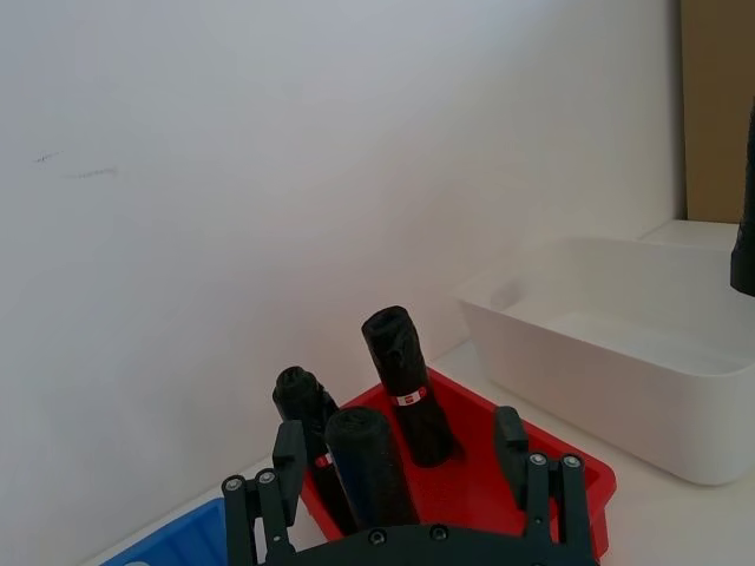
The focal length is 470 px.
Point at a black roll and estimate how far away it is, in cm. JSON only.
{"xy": [389, 330], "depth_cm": 39.5}
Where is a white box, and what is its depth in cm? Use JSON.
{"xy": [625, 336], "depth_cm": 54.8}
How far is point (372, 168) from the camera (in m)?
0.54
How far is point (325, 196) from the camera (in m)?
0.52
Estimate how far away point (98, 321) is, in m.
0.43
